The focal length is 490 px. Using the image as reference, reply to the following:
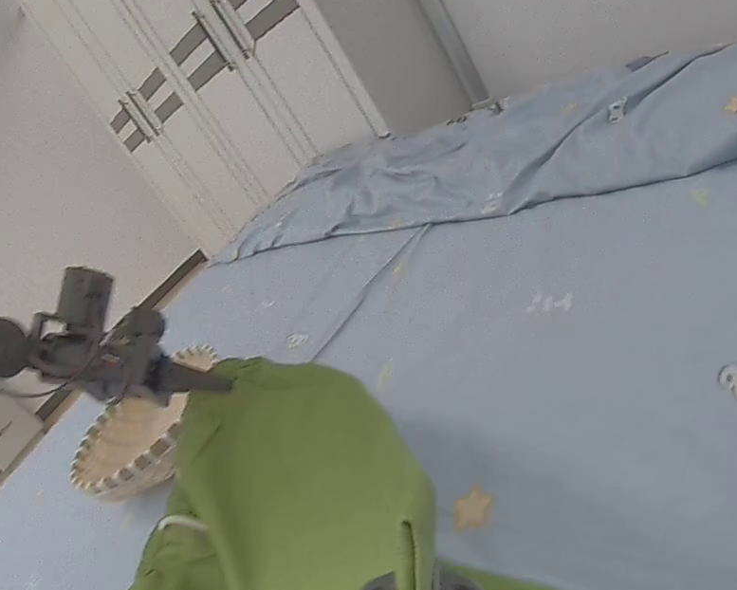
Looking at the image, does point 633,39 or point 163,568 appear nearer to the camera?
point 163,568

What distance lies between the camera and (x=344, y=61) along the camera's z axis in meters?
1.380

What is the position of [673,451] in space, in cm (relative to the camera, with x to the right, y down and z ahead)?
(21.4, 10.8, 29.6)

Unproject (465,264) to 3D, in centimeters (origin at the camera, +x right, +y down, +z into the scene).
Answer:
(13.2, -4.3, 66.4)

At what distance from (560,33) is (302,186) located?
98.7cm

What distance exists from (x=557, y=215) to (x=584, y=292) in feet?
0.605

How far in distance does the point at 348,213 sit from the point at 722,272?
73.6 centimetres

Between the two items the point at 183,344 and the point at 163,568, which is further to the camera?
the point at 183,344

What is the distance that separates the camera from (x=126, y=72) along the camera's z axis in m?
1.932

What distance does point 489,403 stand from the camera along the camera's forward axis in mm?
434

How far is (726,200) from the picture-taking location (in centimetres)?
46.4

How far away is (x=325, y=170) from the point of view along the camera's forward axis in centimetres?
133.2

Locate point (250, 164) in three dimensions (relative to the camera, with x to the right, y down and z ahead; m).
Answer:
(-0.473, -0.522, 1.928)

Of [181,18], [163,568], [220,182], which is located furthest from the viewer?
[220,182]

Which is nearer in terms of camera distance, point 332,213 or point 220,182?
point 332,213

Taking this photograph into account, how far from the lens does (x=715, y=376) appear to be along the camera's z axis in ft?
1.048

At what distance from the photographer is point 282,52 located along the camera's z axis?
4.803 feet

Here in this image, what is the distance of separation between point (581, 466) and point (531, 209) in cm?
44.0

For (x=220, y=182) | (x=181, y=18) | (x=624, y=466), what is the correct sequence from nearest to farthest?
1. (x=624, y=466)
2. (x=181, y=18)
3. (x=220, y=182)

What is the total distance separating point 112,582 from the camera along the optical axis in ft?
1.673

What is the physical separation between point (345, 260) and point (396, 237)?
106 millimetres

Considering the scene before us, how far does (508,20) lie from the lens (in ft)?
4.968

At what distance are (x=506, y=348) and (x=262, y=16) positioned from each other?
1381 mm
